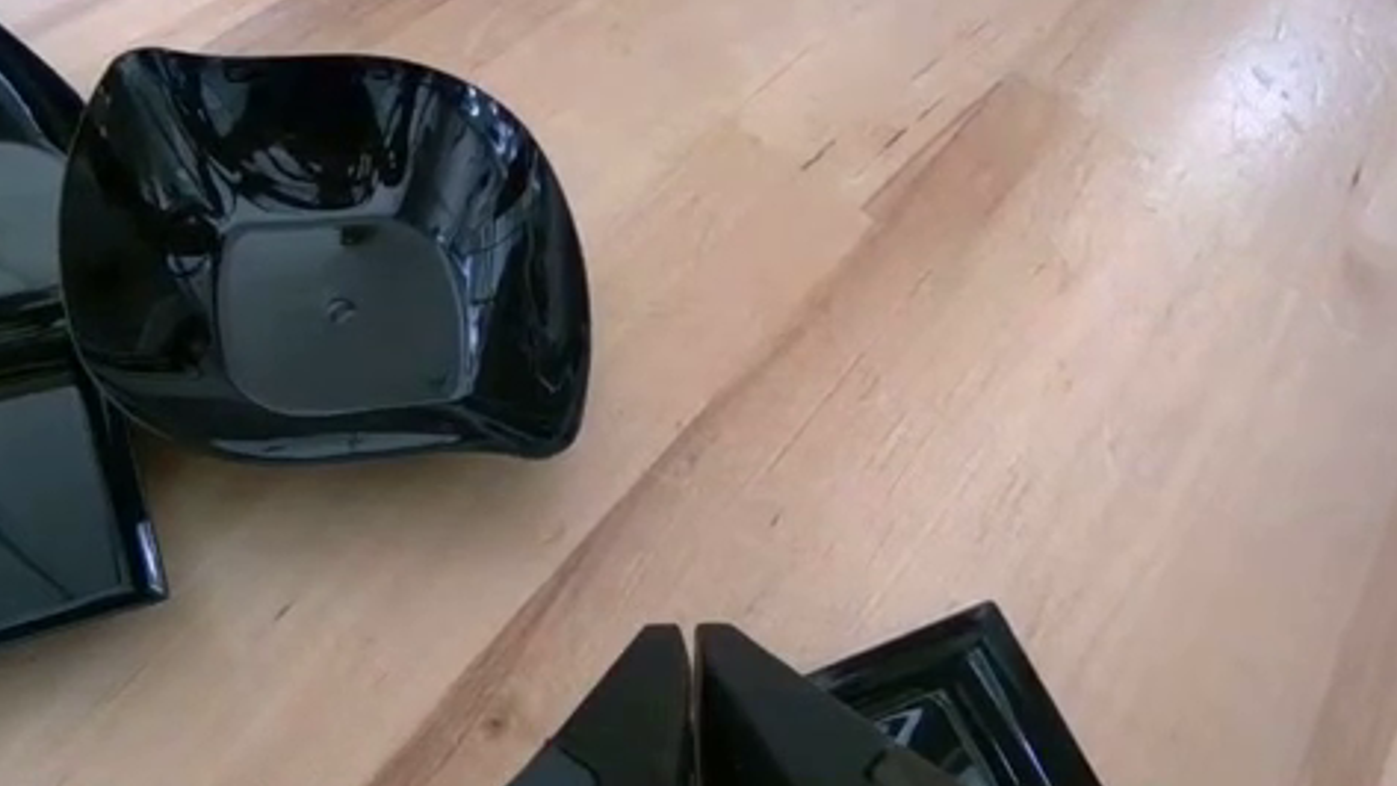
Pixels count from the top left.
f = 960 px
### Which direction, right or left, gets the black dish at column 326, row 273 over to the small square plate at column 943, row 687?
right

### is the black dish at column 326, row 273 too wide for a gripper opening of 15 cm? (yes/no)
No

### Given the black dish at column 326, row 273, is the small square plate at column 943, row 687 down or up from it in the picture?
down

